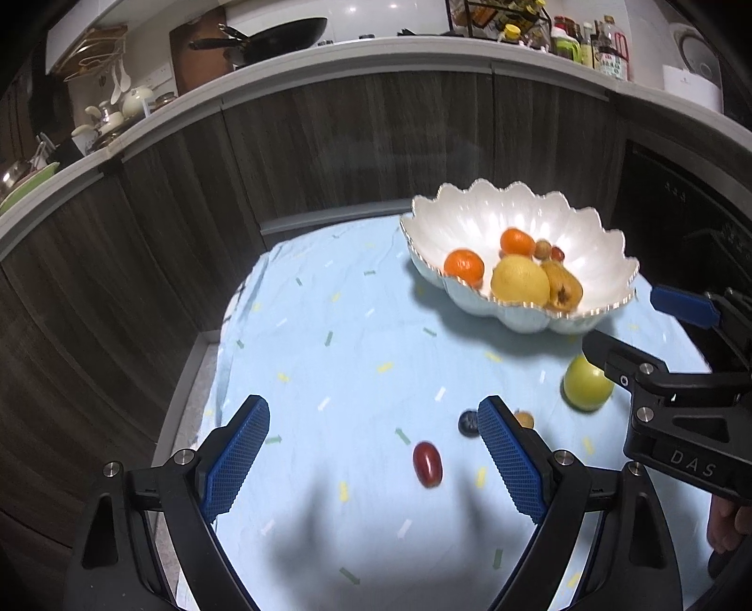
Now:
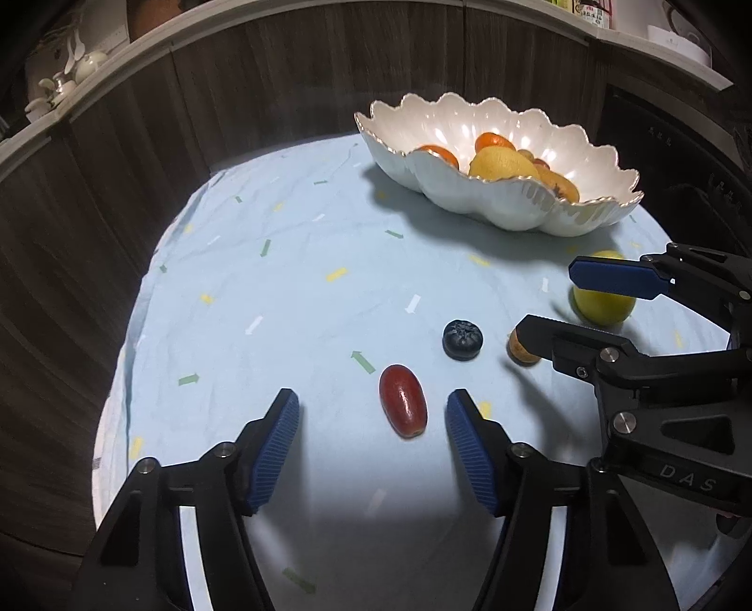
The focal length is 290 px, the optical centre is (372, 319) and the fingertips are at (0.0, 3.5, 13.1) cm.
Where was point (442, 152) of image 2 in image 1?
[470, 257]
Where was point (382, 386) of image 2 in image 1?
[415, 455]
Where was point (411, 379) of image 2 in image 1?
[434, 451]
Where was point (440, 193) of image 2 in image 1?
[465, 304]
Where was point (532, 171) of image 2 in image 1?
[541, 281]
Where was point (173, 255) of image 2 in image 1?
[246, 332]
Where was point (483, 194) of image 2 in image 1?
[498, 309]
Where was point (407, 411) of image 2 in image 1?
[430, 471]
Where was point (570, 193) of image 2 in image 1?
[574, 293]
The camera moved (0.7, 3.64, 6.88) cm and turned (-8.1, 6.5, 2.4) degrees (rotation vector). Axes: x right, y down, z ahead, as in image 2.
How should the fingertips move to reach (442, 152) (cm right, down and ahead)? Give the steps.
Match in image 1: (470, 257)
Lens distortion: too large to triangulate
Depth by eye ≈ 21.7 cm
Right of the camera ≈ 6.1 cm
Down from the camera ≈ -14.6 cm
From the fingertips = (right, down, depth) − fingertips = (6.1, -14.6, 21.7) − (0.0, 3.5, 13.1) = (6.1, -18.1, 8.6) cm
Is that point where the fingertips would close? no
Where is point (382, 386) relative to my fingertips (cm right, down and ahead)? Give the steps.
Match in image 1: (415, 455)
Lens distortion: too large to triangulate
Depth by eye ≈ 12.7 cm
Right of the camera = (x − centre x) × depth / focal length = (382 − 372) × 12.7 / 290 = 0.4 cm
Down from the camera = (y − centre y) × depth / focal length = (386 − 319) × 12.7 / 290 = 2.9 cm
From the fingertips = (right, down, depth) − fingertips = (0.4, 2.9, 12.7) − (0.0, 3.5, 13.1) = (0.4, -0.6, -0.4) cm
Is that point where the fingertips would close? yes
